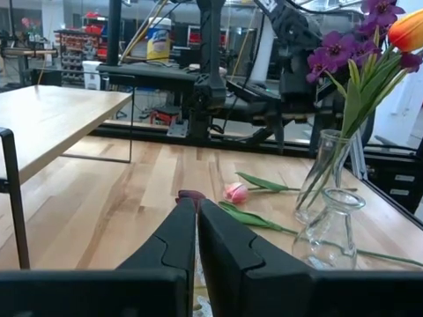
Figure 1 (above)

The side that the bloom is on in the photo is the right.
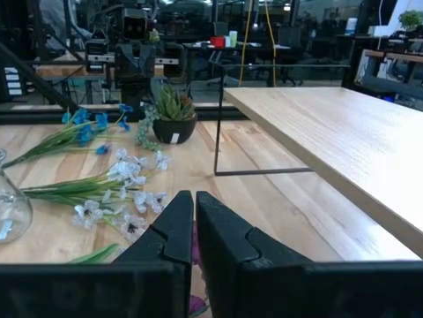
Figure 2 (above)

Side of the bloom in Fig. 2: left.
